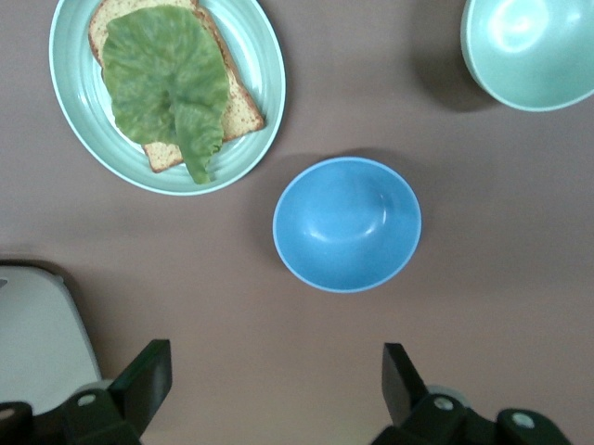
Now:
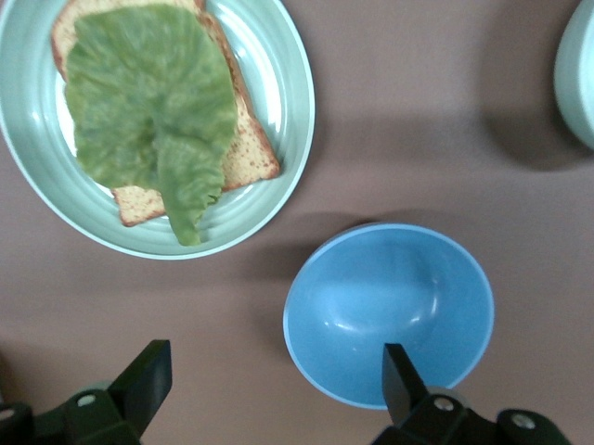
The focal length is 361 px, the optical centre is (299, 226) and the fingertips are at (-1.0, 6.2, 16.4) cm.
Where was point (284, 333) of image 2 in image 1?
[274, 242]
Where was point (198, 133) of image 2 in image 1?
[201, 99]
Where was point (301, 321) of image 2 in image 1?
[286, 232]
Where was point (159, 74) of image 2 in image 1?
[169, 57]
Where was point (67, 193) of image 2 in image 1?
[109, 151]
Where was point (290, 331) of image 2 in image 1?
[278, 240]
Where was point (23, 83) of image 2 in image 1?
[70, 69]
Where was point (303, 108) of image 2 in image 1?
[276, 75]
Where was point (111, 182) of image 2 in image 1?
[142, 140]
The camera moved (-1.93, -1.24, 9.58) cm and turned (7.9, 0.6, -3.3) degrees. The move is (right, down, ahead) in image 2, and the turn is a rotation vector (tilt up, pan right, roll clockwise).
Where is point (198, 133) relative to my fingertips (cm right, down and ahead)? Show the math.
Same point in image 1: (201, 99)
Lens distortion: small, but the point shifts too little to triangulate reliably
Depth by eye ≈ 22.0 cm
Right of the camera = (x - centre x) · depth / focal length = (198 - 299) · 22.0 / 361 = -6.2 cm
Down from the camera = (y - centre y) · depth / focal length = (133 - 226) · 22.0 / 361 = -5.7 cm
Offset = (right, down, depth) - fingertips = (-6.2, -5.7, 22.0) - (-1.0, 6.2, 16.4) = (-5.2, -11.9, 5.6) cm
Is that point where the fingertips would close? no
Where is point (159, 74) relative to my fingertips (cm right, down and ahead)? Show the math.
Same point in image 1: (169, 57)
Lens distortion: small
Corrected for the turn = (169, 57) rotated by (-7.9, -0.6, 3.3) degrees = (180, 107)
Parallax in y = 107 - 74 = 33 px
Pixels from centre = 107 - 226 = -119 px
Depth = (focal length · move down - pixels from centre · move ahead) / parallax = (361 · (-1.24) - (-119) · 9.58) / 33 = (-447.64 - (-1140.02)) / 33 = 692.38 / 33 = 21.0 cm
Right of the camera ≈ -8.3 cm
Down from the camera ≈ -8.9 cm
Offset = (right, down, depth) - fingertips = (-8.3, -8.9, 21.0) - (-1.0, 6.2, 16.4) = (-7.3, -15.1, 4.6) cm
Is that point where the fingertips would close? no
